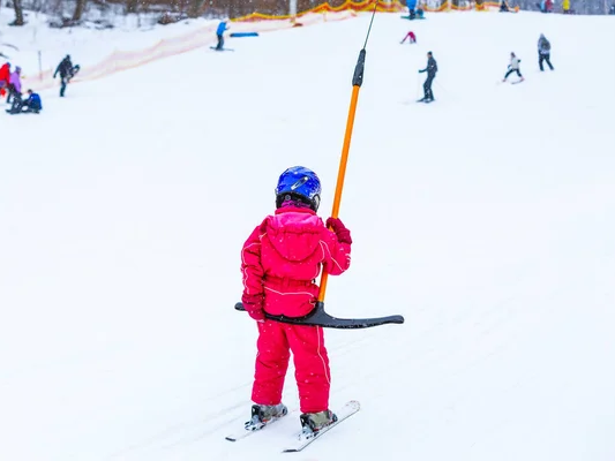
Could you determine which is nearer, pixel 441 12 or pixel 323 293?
pixel 323 293

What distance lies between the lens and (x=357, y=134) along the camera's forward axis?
2040 centimetres

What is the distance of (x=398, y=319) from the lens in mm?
4744

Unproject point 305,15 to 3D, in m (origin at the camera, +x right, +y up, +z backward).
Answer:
(-0.11, 10.55, -37.38)

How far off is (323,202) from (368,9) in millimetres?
29331

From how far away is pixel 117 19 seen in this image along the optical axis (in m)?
44.0

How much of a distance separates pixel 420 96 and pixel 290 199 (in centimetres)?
2055

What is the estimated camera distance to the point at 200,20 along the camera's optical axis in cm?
4416

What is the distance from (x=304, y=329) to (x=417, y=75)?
76.4 feet

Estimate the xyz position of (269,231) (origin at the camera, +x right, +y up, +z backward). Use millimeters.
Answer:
(-229, -4, -4583)

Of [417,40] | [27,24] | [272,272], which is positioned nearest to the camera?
[272,272]

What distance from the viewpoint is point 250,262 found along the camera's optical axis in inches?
181

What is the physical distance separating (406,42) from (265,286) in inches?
1137

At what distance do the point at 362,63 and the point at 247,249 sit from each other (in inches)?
68.1

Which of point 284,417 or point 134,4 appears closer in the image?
point 284,417

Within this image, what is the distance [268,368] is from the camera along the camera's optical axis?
4.83 m

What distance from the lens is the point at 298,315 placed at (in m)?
4.64

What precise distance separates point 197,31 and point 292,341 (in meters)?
31.3

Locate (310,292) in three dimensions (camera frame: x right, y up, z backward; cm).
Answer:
(2, -38, -469)

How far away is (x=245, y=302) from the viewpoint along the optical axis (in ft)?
15.2

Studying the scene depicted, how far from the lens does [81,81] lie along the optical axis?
26.9 m

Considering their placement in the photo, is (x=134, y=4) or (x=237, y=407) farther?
(x=134, y=4)

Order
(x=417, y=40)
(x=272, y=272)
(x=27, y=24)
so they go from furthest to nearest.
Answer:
(x=27, y=24) > (x=417, y=40) > (x=272, y=272)
